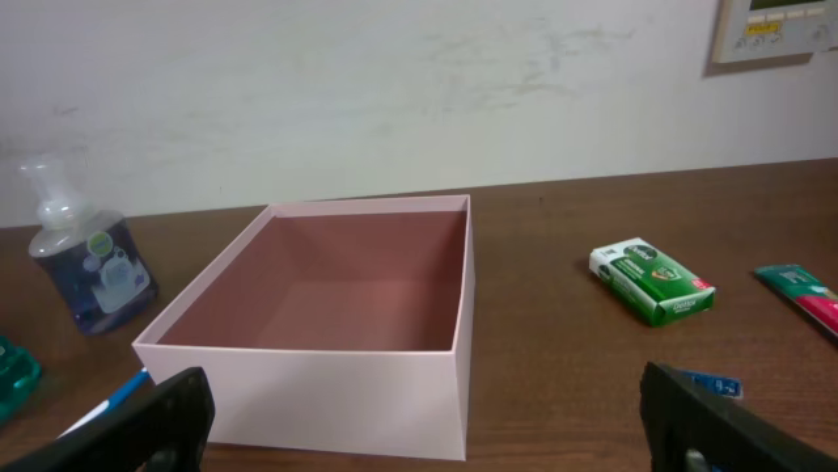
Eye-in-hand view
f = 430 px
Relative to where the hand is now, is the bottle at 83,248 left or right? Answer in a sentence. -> Pretty sure it's left.
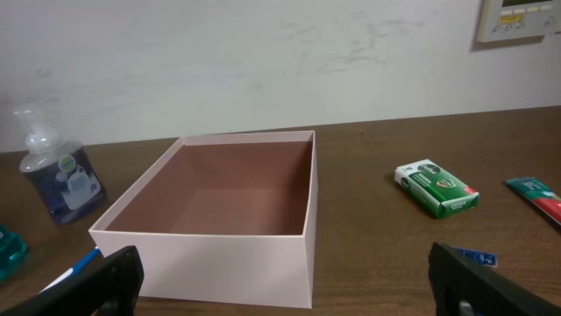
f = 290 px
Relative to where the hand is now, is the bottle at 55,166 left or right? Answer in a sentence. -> Pretty sure it's left.
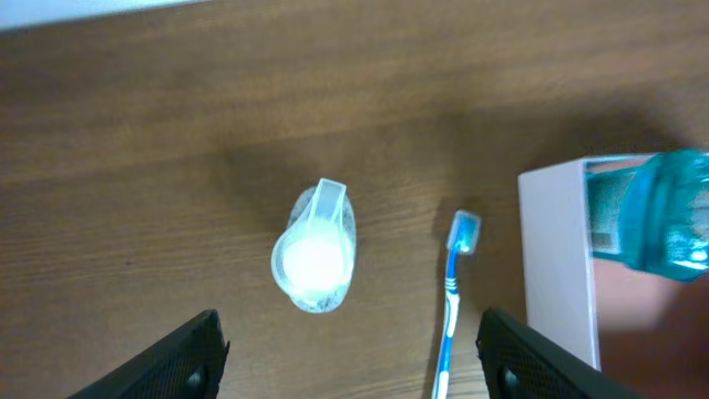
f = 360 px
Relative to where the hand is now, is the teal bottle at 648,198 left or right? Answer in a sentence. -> Pretty sure it's right.
